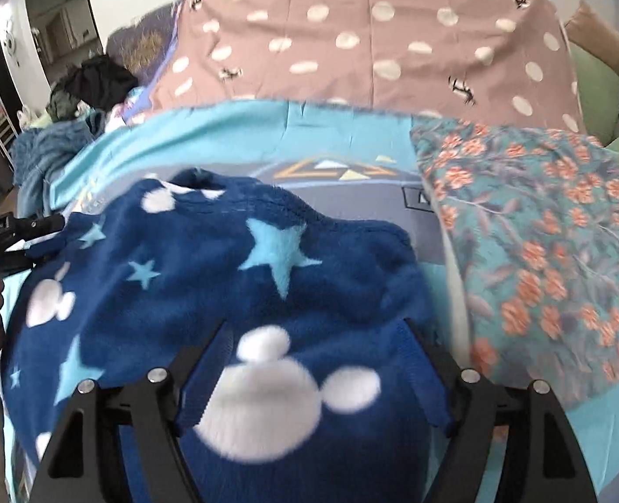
Given the pink dotted sheet at (378, 39) and the folded floral cloth at (531, 245), return the one farther from the camera.
The pink dotted sheet
Given the spot at pixel (178, 180) and the garment at (224, 245), return the one farther from the camera.
The spot at pixel (178, 180)
Let me know the depth of the spot at pixel (453, 164). Measure in inches.
6.2 inches
